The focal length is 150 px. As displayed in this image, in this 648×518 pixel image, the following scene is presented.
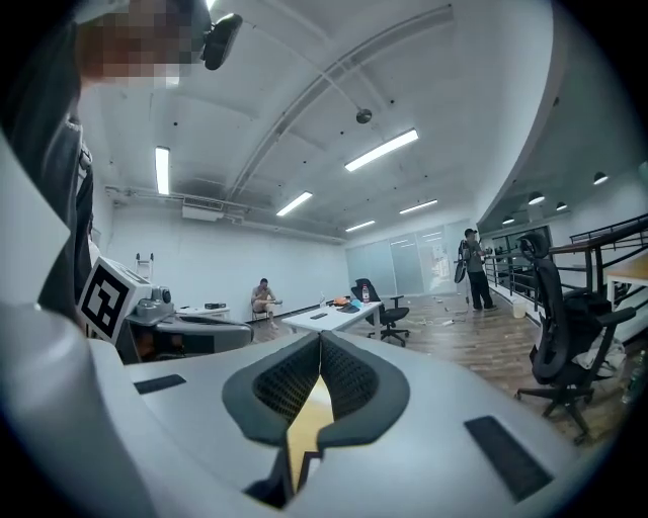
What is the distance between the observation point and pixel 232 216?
3522mm

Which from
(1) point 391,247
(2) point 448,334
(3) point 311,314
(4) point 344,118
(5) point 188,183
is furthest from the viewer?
(1) point 391,247

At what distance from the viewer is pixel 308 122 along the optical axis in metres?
2.13

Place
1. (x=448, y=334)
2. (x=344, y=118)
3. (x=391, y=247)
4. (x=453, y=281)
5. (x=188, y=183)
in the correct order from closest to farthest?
(x=448, y=334) < (x=344, y=118) < (x=188, y=183) < (x=453, y=281) < (x=391, y=247)

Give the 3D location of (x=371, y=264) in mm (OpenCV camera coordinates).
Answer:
(2064, 349, 6252)

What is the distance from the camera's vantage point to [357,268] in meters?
6.65

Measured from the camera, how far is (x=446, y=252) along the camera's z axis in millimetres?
4403

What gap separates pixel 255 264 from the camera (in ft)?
14.35

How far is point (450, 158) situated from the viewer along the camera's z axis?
9.533ft

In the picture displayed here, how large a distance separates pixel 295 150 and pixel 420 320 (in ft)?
13.98

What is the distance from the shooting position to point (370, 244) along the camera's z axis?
20.833ft

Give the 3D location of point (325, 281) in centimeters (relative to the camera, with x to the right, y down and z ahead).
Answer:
(13.8, 102.8, 608.4)

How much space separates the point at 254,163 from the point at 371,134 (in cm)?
235.1

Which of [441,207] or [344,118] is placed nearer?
[344,118]

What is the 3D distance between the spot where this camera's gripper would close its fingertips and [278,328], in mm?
3879

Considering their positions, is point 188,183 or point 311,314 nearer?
point 311,314

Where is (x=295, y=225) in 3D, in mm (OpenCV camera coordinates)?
(-908, -1054, 5041)

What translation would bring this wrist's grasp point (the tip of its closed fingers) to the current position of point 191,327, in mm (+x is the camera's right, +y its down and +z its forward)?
(-120, 16, 7)

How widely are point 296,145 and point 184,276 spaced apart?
393.8 centimetres

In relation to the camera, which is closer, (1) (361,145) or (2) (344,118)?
(2) (344,118)

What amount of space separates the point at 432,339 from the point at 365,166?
3.88 meters

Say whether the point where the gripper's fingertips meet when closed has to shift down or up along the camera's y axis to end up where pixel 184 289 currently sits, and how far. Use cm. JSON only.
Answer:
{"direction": "down", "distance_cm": 76.3}

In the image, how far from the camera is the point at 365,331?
2.70 m

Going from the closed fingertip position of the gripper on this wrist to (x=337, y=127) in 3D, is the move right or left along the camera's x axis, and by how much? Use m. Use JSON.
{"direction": "right", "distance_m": 0.291}

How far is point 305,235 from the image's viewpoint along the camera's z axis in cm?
585.3

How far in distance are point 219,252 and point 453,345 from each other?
17.083ft

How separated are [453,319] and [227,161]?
17.241 ft
